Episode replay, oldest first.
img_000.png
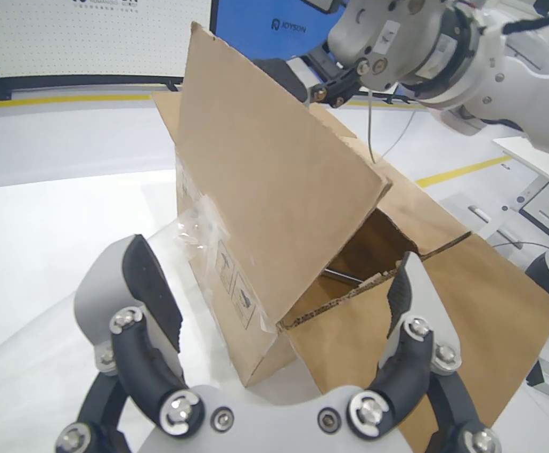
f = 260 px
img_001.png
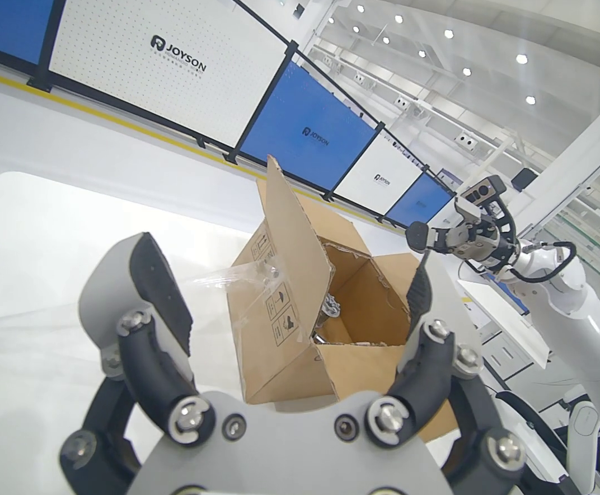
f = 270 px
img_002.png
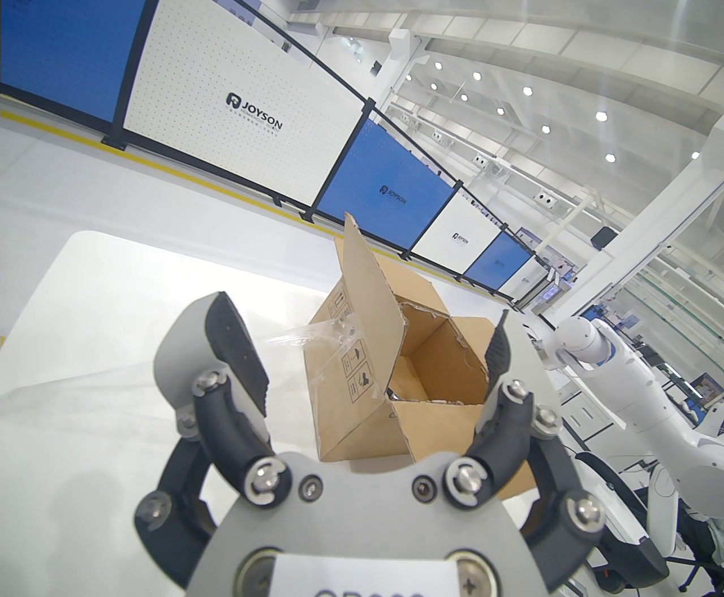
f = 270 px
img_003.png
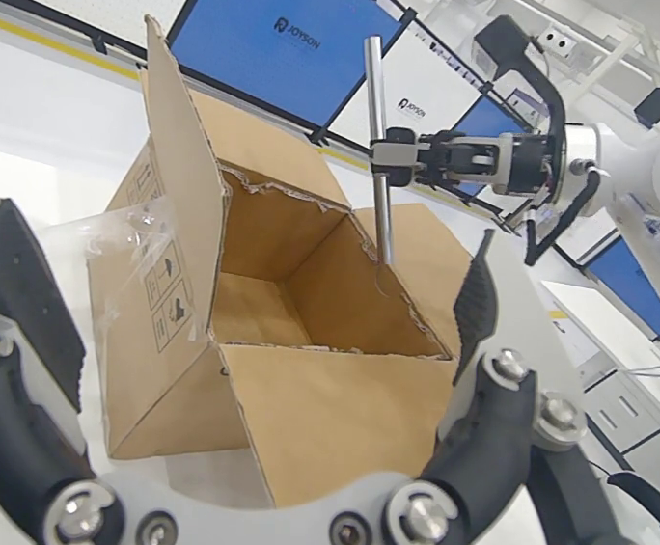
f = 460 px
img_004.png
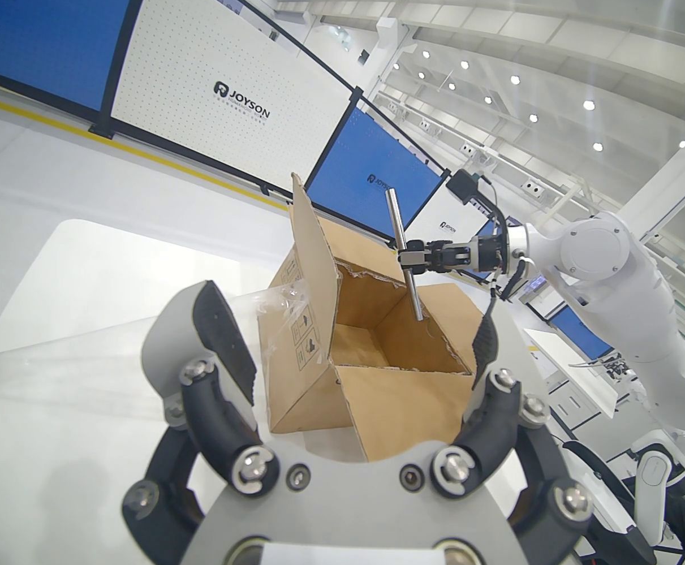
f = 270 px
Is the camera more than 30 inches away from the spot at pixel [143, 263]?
no
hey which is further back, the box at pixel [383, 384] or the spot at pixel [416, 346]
spot at pixel [416, 346]
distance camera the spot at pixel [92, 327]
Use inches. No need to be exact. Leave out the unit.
13
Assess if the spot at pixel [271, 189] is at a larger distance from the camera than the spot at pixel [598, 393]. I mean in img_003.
no
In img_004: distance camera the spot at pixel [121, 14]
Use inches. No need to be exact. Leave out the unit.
56
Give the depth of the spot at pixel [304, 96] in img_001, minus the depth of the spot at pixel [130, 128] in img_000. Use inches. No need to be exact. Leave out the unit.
29
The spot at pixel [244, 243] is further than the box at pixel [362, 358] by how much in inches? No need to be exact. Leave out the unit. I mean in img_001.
13
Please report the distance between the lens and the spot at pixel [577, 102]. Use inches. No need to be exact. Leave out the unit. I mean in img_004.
183
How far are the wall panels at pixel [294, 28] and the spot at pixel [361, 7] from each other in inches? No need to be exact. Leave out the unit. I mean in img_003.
17
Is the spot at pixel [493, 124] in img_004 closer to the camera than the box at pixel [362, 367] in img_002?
no
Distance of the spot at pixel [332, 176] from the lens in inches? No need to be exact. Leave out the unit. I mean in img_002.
95
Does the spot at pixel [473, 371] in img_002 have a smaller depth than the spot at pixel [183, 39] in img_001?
yes
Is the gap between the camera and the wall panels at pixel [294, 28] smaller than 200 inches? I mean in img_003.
yes
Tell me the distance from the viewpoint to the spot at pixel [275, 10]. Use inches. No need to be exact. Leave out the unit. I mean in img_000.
83
